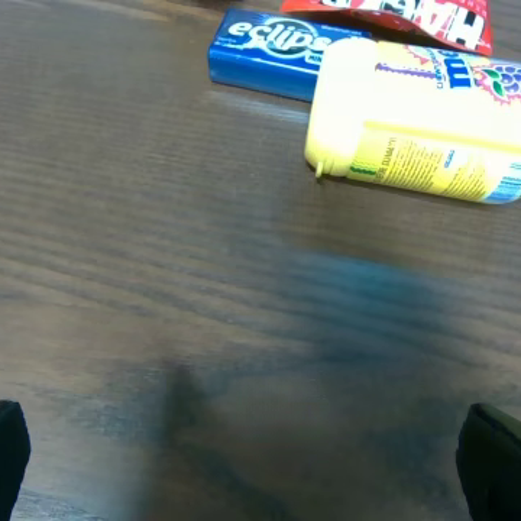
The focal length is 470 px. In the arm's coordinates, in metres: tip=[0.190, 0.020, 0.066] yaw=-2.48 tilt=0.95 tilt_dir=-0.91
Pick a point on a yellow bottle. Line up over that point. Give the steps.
Yellow bottle: at (436, 122)
Going straight down, the gripper lands at: (233, 464)
Error right in the image: about 0.072 m
Error up in the image: about 0.114 m
Image right, in the arm's axes = (cos(yaw), sin(yaw)) = (cos(-2.48), sin(-2.48)) = (-0.789, -0.614)
Image up, in the arm's axes = (-sin(yaw), cos(yaw)) = (0.614, -0.789)
Move = error right * image right + error up * image up = 0.072 * (-0.789, -0.614) + 0.114 * (0.614, -0.789) = (0.013, -0.134) m
Target = tip + move = (0.190, 0.020) + (0.013, -0.134) = (0.203, -0.114) m
Distance to move = sqrt(0.013^2 + (-0.134)^2) = 0.135 m
Lined up before the move (within 0.02 m)? 0.135 >= 0.02, so no
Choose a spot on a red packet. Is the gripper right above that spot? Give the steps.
Red packet: at (453, 20)
Going straight down, the gripper lands at: (233, 464)
Error right in the image: about 0.111 m
Error up in the image: about 0.214 m
Image right, in the arm's axes = (cos(yaw), sin(yaw)) = (cos(-2.48), sin(-2.48)) = (-0.789, -0.614)
Image up, in the arm's axes = (-sin(yaw), cos(yaw)) = (0.614, -0.789)
Move = error right * image right + error up * image up = 0.111 * (-0.789, -0.614) + 0.214 * (0.614, -0.789) = (0.044, -0.237) m
Target = tip + move = (0.190, 0.020) + (0.044, -0.237) = (0.234, -0.217) m
Distance to move = sqrt(0.044^2 + (-0.237)^2) = 0.241 m
Lined up (within 0.02 m)? 0.241 >= 0.02, so no
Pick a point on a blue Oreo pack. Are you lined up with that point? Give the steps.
Blue Oreo pack: at (269, 45)
Going straight down, the gripper lands at: (233, 464)
Error right in the image: about 0.013 m
Error up in the image: about 0.188 m
Image right, in the arm's axes = (cos(yaw), sin(yaw)) = (cos(-2.48), sin(-2.48)) = (-0.789, -0.614)
Image up, in the arm's axes = (-sin(yaw), cos(yaw)) = (0.614, -0.789)
Move = error right * image right + error up * image up = 0.013 * (-0.789, -0.614) + 0.188 * (0.614, -0.789) = (0.105, -0.156) m
Target = tip + move = (0.190, 0.020) + (0.105, -0.156) = (0.295, -0.136) m
Distance to move = sqrt(0.105^2 + (-0.156)^2) = 0.188 m
Lined up (within 0.02 m)? 0.188 >= 0.02, so no
